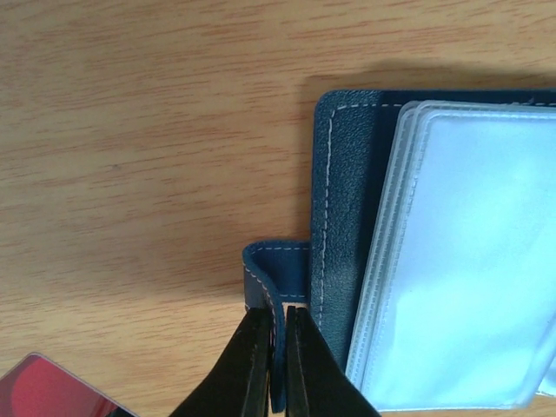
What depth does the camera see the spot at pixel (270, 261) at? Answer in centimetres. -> about 9.8 centimetres
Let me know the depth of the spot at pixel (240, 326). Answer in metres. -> about 0.080 metres
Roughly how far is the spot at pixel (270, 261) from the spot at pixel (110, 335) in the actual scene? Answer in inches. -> about 2.5 inches
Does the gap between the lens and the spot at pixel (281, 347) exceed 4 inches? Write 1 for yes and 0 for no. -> 0
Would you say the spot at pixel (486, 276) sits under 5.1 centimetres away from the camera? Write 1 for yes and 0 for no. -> 0
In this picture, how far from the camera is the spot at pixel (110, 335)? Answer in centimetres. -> about 11.3 centimetres
